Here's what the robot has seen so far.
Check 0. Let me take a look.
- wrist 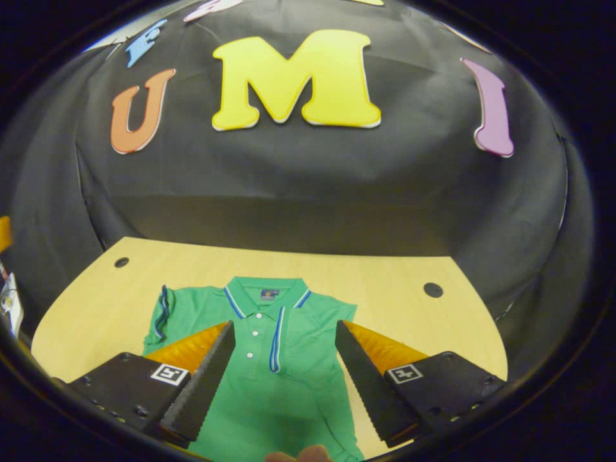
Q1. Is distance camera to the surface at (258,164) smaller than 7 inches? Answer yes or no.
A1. No.

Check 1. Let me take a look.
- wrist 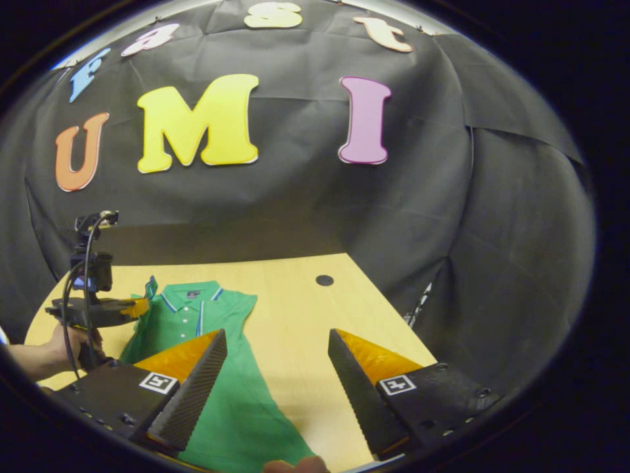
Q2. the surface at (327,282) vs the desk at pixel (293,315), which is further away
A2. surface at (327,282)

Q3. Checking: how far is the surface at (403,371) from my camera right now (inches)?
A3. 3.1

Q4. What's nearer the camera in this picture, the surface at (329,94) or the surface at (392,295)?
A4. surface at (329,94)

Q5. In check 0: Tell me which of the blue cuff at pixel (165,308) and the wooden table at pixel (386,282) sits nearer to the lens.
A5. blue cuff

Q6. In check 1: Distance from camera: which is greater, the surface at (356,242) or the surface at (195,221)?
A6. surface at (356,242)

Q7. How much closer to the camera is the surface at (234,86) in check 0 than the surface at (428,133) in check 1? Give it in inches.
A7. 9.3

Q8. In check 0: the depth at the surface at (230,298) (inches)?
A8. 14.3

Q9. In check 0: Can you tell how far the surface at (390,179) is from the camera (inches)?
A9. 15.0

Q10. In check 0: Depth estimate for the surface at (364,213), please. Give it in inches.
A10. 17.2

